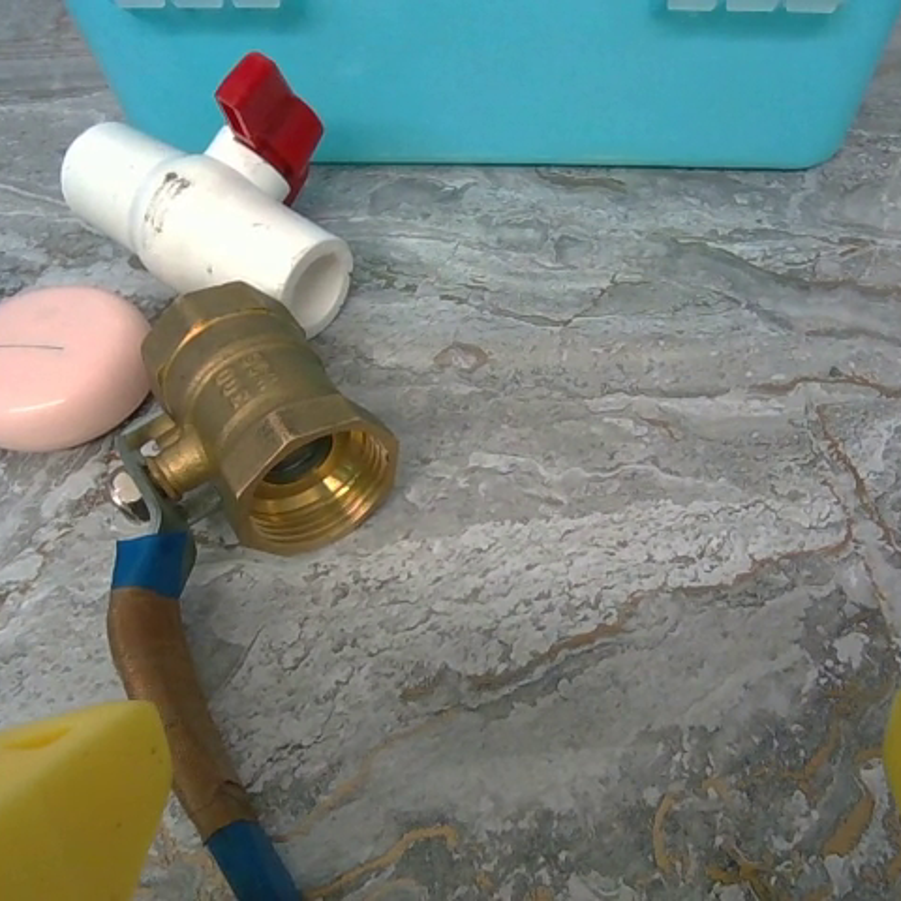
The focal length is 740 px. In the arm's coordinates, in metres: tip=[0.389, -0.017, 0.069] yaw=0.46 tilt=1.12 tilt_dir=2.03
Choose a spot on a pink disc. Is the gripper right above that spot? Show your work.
Pink disc: at (44, 368)
Spot straight below the gripper: (528, 823)
Gap right in the picture: about -0.115 m
Gap up in the picture: about 0.096 m
Picture right, in the arm's axes = (cos(yaw), sin(yaw)) = (cos(0.46), sin(0.46)) = (0.896, 0.444)
Picture up, in the arm's axes = (-sin(yaw), cos(yaw)) = (-0.444, 0.896)
Move = gap right * picture right + gap up * picture up = -0.115 * (0.896, 0.444) + 0.096 * (-0.444, 0.896) = (-0.146, 0.035) m
Goal = tip + move = (0.389, -0.017) + (-0.146, 0.035) = (0.243, 0.018) m
Length of the move = sqrt((-0.146)^2 + 0.035^2) = 0.150 m
Lined up (within 0.02 m)? 0.150 >= 0.02, so no
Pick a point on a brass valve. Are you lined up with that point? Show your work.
Brass valve: at (258, 417)
Spot straight below the gripper: (528, 823)
Gap right in the picture: about -0.053 m
Gap up in the picture: about 0.068 m
Picture right, in the arm's axes = (cos(yaw), sin(yaw)) = (cos(0.46), sin(0.46)) = (0.896, 0.444)
Picture up, in the arm's axes = (-sin(yaw), cos(yaw)) = (-0.444, 0.896)
Move = gap right * picture right + gap up * picture up = -0.053 * (0.896, 0.444) + 0.068 * (-0.444, 0.896) = (-0.078, 0.037) m
Goal = tip + move = (0.389, -0.017) + (-0.078, 0.037) = (0.311, 0.020) m
Length of the move = sqrt((-0.078)^2 + 0.037^2) = 0.086 m
Lined up (within 0.02 m)? 0.086 >= 0.02, so no
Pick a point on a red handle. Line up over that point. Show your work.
Red handle: at (269, 121)
Spot straight below the gripper: (528, 823)
Gap right in the picture: about -0.067 m
Gap up in the picture: about 0.160 m
Picture right, in the arm's axes = (cos(yaw), sin(yaw)) = (cos(0.46), sin(0.46)) = (0.896, 0.444)
Picture up, in the arm's axes = (-sin(yaw), cos(yaw)) = (-0.444, 0.896)
Move = gap right * picture right + gap up * picture up = -0.067 * (0.896, 0.444) + 0.160 * (-0.444, 0.896) = (-0.131, 0.114) m
Goal = tip + move = (0.389, -0.017) + (-0.131, 0.114) = (0.258, 0.097) m
Length of the move = sqrt((-0.131)^2 + 0.114^2) = 0.174 m
Lined up already (within 0.02 m)? 0.174 >= 0.02, so no
